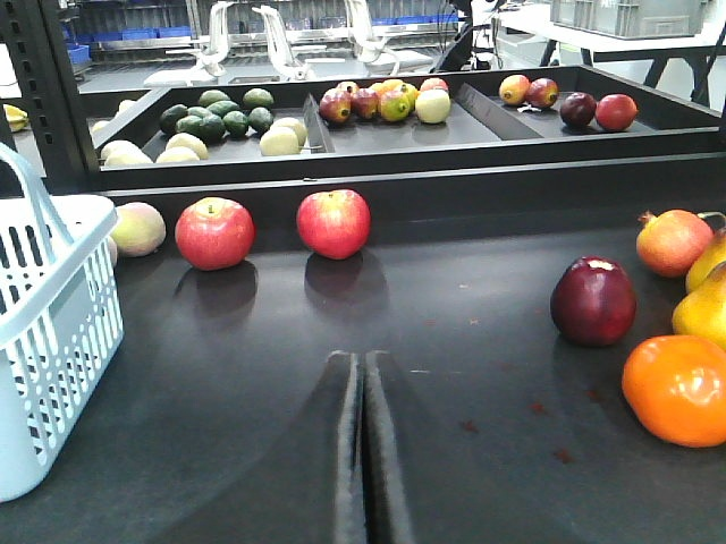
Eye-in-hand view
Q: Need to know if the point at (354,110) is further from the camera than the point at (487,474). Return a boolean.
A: true
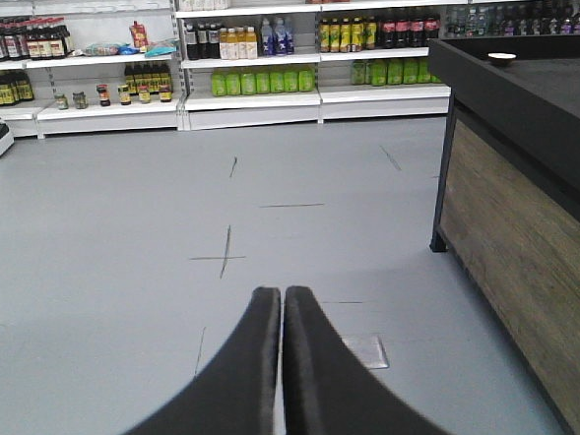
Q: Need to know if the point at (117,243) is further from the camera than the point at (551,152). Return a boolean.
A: true
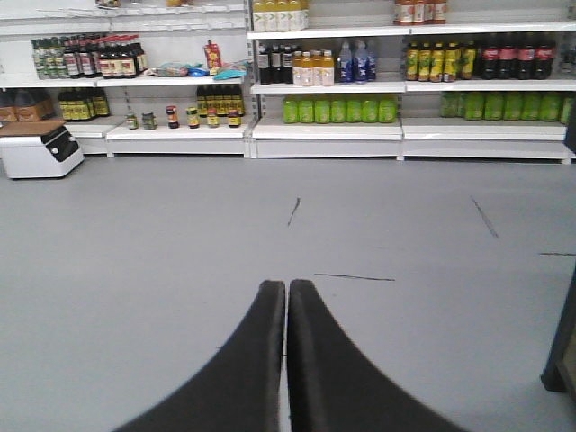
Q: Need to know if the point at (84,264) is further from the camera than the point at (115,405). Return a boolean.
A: true
